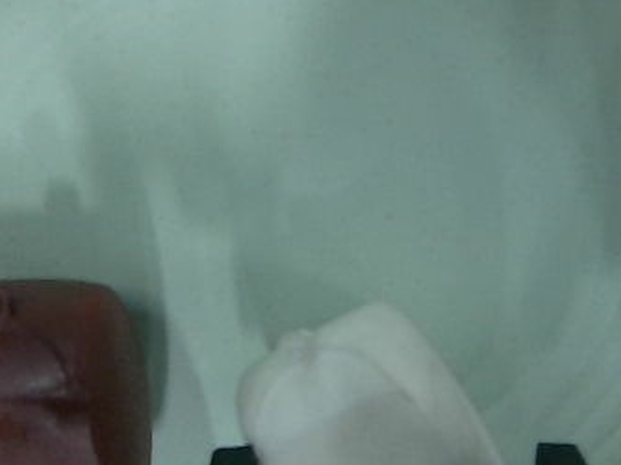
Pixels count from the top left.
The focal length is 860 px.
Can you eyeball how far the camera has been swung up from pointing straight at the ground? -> 28°
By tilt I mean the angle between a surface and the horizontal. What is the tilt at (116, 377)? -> 82°
